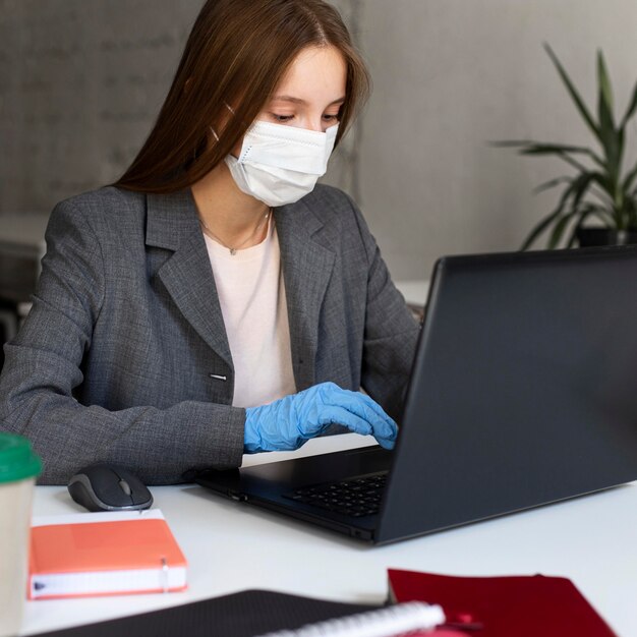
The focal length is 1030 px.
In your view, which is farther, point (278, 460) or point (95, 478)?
point (278, 460)

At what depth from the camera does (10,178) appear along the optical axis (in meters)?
5.70

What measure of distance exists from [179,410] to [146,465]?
0.08 metres

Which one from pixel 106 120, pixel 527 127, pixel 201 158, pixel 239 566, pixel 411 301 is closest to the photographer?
pixel 239 566

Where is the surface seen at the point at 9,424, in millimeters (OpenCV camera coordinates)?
(-362, 125, 1210)

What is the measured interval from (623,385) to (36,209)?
4.93 meters

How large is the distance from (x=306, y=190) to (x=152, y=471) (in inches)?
21.7

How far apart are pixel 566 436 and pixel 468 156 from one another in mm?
2320

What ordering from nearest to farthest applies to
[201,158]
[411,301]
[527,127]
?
1. [201,158]
2. [411,301]
3. [527,127]

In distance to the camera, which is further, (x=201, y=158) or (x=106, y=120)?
(x=106, y=120)

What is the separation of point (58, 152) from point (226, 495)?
4.58m

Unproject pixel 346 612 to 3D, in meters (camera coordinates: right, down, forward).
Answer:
(0.02, 0.21, 0.75)

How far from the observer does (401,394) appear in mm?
1613

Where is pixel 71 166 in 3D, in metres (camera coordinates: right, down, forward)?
(-1.26, -0.78, 5.27)

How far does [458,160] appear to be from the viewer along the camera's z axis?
3.27 metres

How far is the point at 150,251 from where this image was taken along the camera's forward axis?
1.48m

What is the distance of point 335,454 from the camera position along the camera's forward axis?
1.22 meters

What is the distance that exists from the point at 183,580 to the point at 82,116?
4.63 m

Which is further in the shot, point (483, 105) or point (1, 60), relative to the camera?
point (1, 60)

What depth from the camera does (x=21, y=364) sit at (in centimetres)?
126

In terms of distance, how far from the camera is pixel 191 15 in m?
4.47

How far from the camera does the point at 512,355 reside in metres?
0.92

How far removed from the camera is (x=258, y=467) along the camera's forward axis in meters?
1.16
